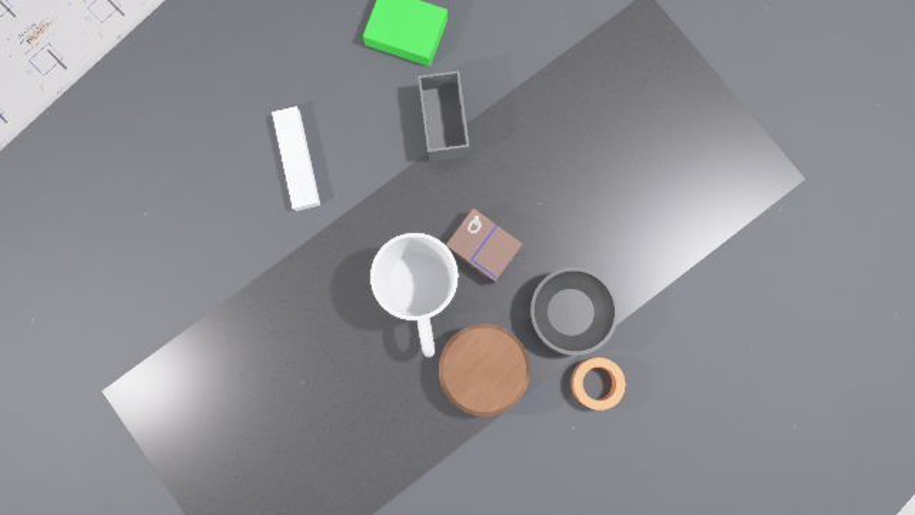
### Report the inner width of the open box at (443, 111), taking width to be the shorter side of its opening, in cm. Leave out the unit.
3.6

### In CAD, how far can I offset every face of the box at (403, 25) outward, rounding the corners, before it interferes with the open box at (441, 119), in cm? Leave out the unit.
2.3

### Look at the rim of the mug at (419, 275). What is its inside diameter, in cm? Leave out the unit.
7.2

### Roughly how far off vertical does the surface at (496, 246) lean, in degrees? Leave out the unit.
90

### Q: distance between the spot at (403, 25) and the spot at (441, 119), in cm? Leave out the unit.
10.1

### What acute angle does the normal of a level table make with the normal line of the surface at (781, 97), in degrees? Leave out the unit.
0

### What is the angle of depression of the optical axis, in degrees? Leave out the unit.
83

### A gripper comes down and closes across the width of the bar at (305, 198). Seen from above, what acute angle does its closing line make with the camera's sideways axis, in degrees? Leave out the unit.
11

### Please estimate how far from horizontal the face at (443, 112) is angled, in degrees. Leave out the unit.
0

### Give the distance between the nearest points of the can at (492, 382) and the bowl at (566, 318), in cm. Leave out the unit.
1.7

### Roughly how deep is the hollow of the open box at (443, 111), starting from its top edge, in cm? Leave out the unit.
3.4

